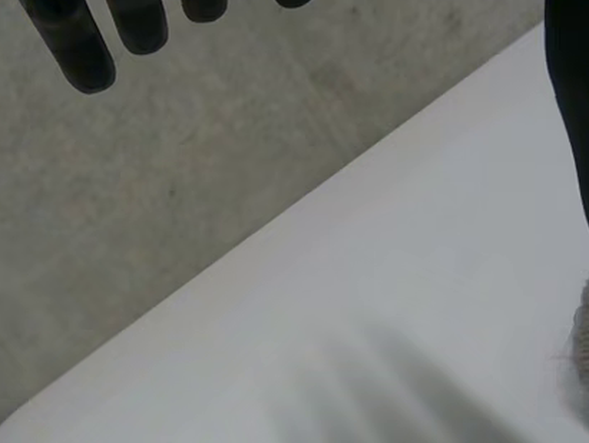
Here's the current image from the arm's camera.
* **pixel column 508, row 360 distance to camera:** 273 mm
* **pixel column 376, row 86 depth:** 719 mm
* **larger camera distance pixel column 559, row 141 or pixel column 326, row 155:** pixel column 326, row 155
* **lens-to-pixel column 73, row 301 distance:** 683 mm
* **measured depth of pixel column 328, row 58:** 696 mm
* **pixel column 532, row 248 z-depth:** 335 mm
